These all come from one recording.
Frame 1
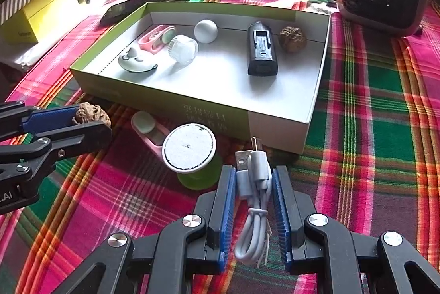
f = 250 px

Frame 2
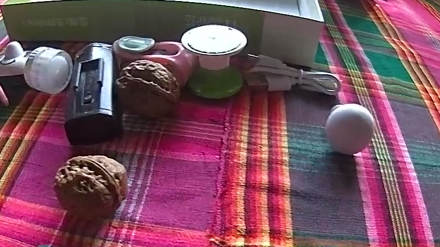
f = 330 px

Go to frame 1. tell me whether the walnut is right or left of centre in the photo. right
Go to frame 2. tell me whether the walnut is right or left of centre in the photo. left
